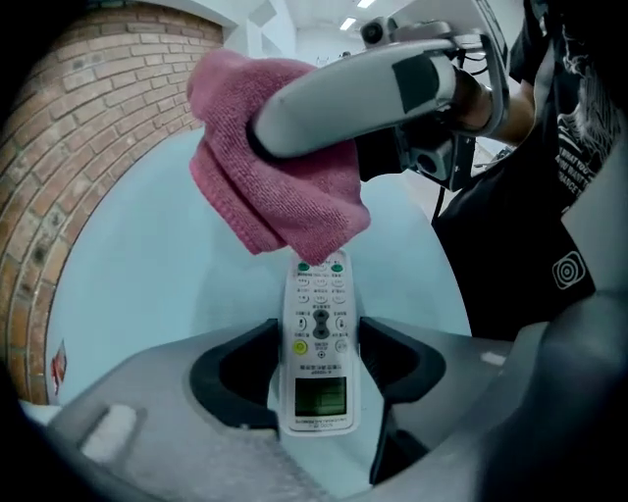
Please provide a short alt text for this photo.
A wrist-camera view shows a gripper around a white remote control while another gripping device holds a pink cloth above it.
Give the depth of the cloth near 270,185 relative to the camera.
6.6 centimetres
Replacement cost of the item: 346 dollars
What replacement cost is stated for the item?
The stated replacement cost is 346 dollars.
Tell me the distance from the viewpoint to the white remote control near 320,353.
6.1 centimetres
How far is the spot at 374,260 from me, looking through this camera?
13.2 centimetres
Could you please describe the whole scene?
Two gripping devices are at work over a pale blue surface, one with its jaws on either side of a white remote control and the other holding a pink cloth. A person in dark clothing with light printed designs is at the right. A brick wall is visible on the left, and ceiling lights appear in the background.
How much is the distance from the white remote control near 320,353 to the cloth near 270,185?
8.3 centimetres
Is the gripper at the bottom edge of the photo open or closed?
Partly open, around an object.
